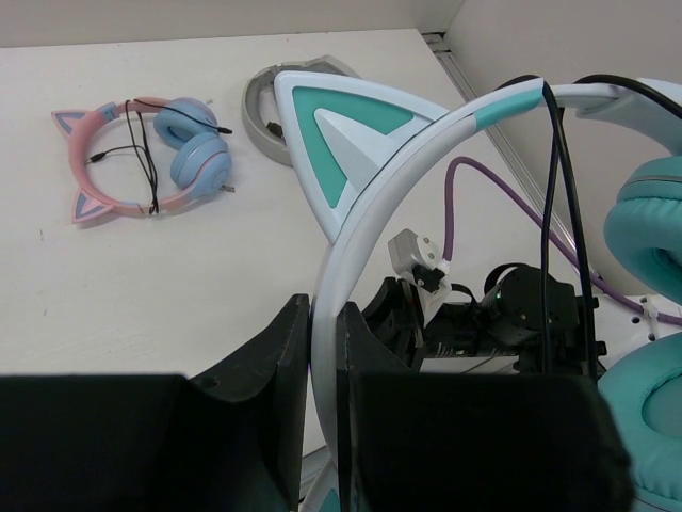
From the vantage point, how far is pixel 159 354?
0.499 meters

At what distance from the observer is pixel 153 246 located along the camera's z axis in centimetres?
55.2

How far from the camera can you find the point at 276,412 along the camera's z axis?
0.246 feet

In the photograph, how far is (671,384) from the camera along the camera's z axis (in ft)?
0.503

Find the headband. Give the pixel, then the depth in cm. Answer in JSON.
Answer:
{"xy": [341, 268], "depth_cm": 12.3}

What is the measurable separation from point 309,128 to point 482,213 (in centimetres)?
69.4

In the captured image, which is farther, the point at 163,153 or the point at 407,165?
the point at 163,153

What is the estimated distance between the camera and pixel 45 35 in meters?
0.617

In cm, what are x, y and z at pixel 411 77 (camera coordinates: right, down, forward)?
(14.7, -37.8, 86.2)

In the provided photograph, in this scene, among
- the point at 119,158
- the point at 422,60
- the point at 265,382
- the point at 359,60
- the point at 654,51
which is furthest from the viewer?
the point at 422,60

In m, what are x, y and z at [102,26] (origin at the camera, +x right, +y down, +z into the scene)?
(-0.368, -0.361, 0.640)

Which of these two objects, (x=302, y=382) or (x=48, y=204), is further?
(x=48, y=204)

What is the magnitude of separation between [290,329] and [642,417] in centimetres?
13.6

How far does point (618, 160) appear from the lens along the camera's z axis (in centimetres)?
73.7

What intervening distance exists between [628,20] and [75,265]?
897mm

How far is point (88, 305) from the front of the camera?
1.633ft

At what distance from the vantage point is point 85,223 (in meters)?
0.537

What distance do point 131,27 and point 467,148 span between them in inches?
24.56
